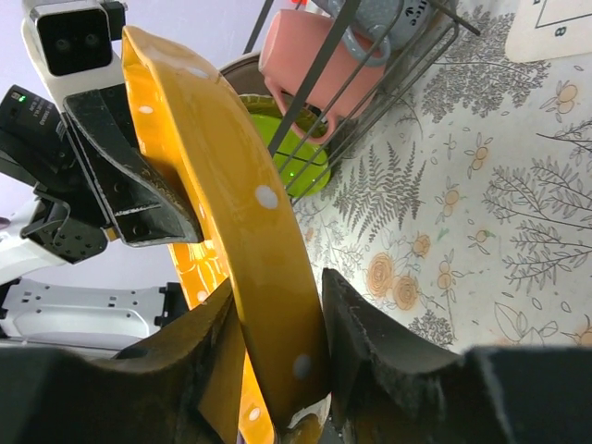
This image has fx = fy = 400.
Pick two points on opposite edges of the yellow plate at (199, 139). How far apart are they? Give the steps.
True size ≈ 12.3 cm
Edges: (165, 40), (294, 414)
Size in pixels = sqrt((294 - 165)^2 + (414 - 40)^2) = 396 px
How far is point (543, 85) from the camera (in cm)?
23.7
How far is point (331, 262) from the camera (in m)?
0.447
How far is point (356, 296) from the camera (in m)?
0.110
